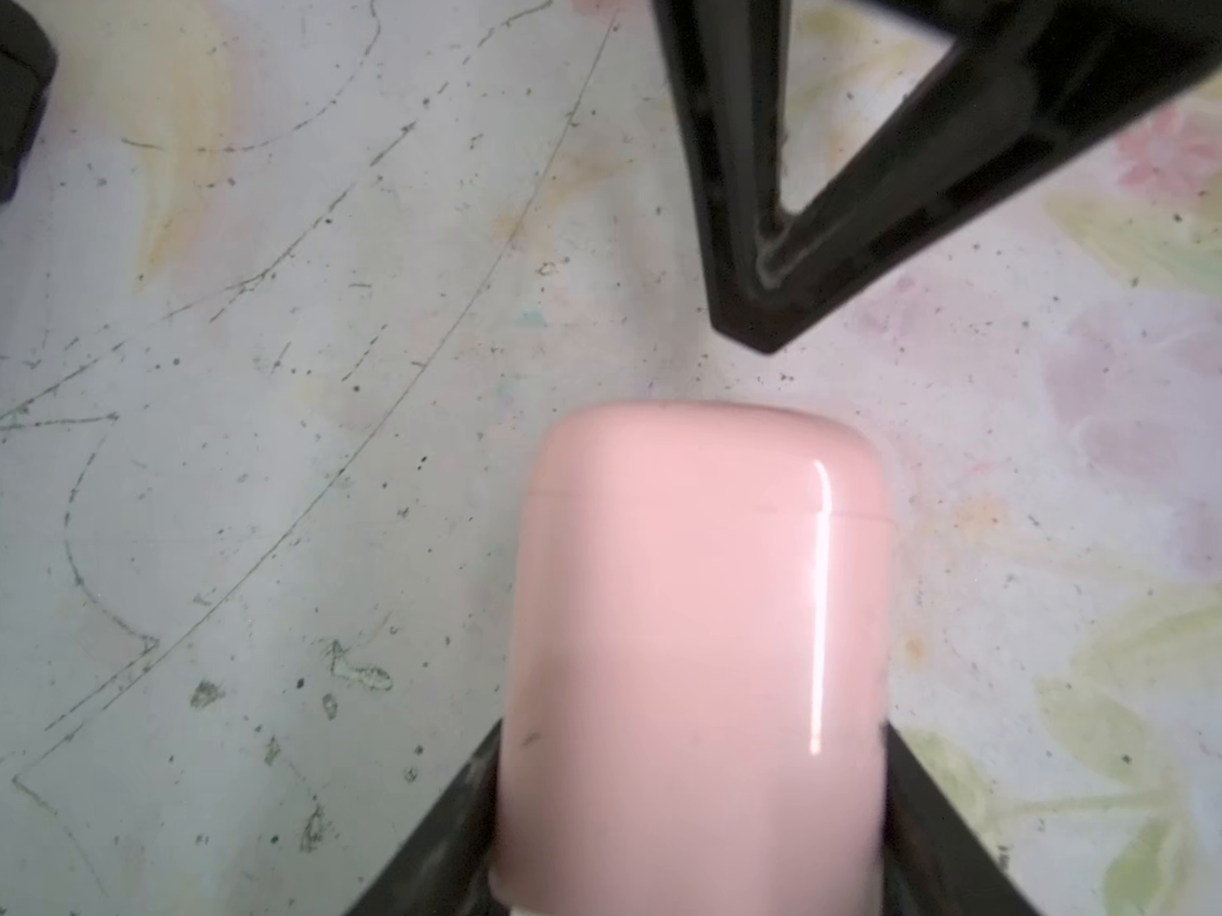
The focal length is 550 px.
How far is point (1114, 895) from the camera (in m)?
0.130
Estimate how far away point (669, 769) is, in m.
0.069
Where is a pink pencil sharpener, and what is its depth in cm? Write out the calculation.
Location: (690, 791)
Opposite edges: (510, 660), (885, 683)
Size in pixels = sqrt((885 - 510)^2 + (683 - 660)^2) = 376 px
Physical size ≈ 5.1 cm
Distance from the camera = focal length * physical size / size in pixels = 550 * 5.1 / 376 = 7.5 cm
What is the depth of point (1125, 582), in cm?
14.0
